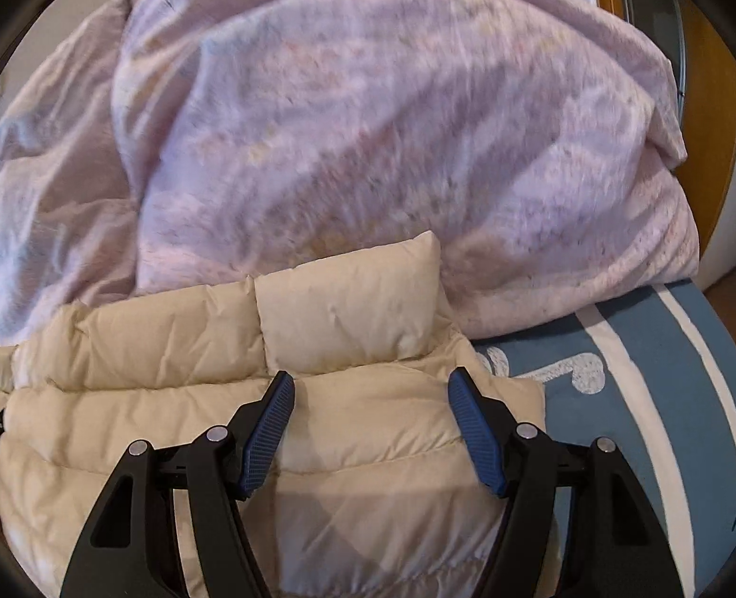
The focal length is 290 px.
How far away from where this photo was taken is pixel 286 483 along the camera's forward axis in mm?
89

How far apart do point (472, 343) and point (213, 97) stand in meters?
0.21

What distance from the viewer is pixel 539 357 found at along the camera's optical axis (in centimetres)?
16.9

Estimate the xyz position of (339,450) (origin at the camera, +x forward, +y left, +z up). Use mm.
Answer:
(97, 11, -56)

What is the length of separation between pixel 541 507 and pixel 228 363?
14.1 centimetres

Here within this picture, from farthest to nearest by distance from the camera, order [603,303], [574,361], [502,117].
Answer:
[603,303], [574,361], [502,117]

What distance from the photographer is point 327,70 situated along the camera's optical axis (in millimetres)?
99

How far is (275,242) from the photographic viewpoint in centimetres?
15.2

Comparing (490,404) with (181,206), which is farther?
(181,206)

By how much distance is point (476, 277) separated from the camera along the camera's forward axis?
163 millimetres

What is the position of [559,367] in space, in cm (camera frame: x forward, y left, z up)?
(16.0, -12.8, -4.6)

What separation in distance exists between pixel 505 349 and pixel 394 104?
0.523 feet

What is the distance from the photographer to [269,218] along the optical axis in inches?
5.60

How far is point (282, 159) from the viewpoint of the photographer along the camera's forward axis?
123 mm

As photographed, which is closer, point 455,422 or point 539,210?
point 455,422

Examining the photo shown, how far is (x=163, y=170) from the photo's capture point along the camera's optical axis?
14.5 centimetres

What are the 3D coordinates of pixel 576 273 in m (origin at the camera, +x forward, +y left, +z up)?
(0.154, -0.135, 0.017)

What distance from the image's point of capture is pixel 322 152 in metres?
0.12

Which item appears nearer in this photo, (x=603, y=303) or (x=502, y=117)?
(x=502, y=117)

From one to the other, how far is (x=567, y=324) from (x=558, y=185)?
11.4cm

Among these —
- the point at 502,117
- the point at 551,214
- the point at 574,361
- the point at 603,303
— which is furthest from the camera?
the point at 603,303

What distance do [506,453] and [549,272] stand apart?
0.428ft

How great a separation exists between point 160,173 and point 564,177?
245 millimetres
